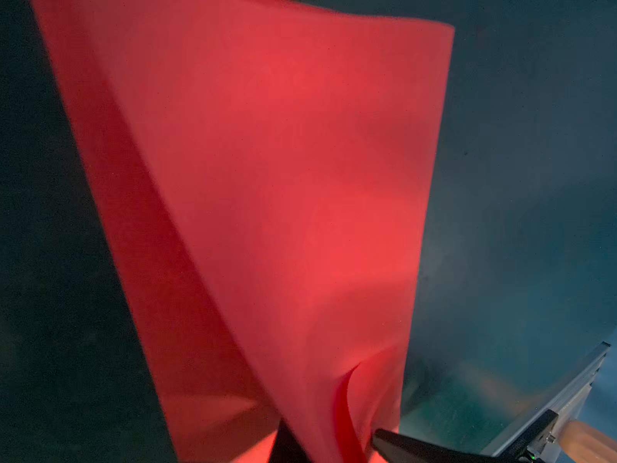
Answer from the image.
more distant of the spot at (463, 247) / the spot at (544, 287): the spot at (544, 287)
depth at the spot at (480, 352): 170 millimeters
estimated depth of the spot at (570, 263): 207 millimeters
